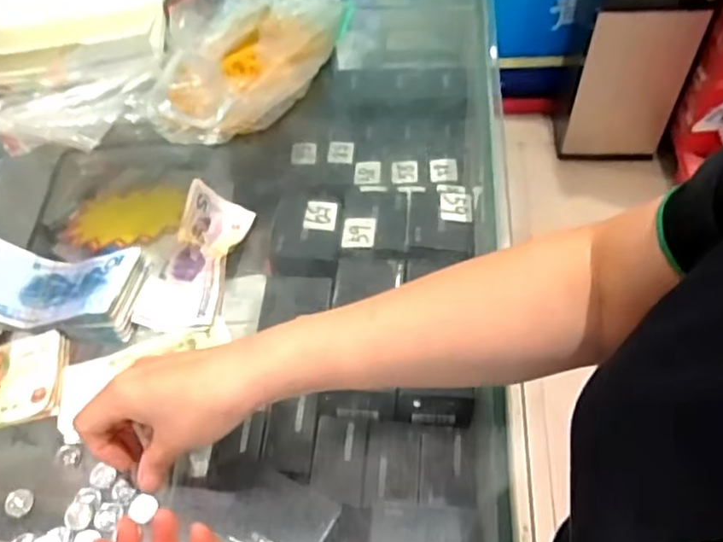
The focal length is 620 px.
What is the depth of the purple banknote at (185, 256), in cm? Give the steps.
Edge pixels: (212, 189), (156, 333)
Real span ≈ 12.5 cm
Span in pixels = sqrt((212 - 156)^2 + (333 - 189)^2) = 155 px
Depth = focal length * real span / span in pixels = 620 * 12.5 / 155 = 50.0 cm
